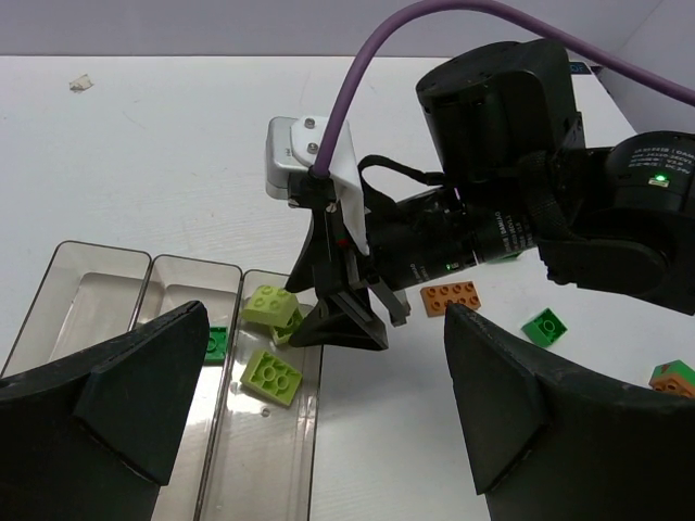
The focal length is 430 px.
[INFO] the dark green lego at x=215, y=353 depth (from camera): 397 mm
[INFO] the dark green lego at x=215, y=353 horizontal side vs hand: Left
